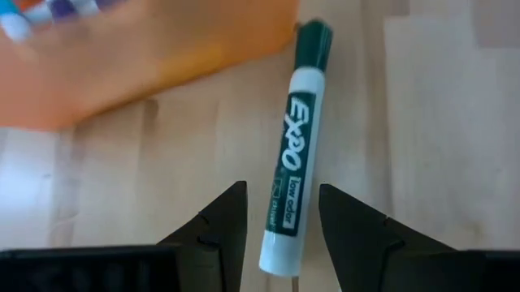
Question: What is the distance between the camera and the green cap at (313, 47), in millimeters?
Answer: 128

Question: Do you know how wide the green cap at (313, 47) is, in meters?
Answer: 0.017

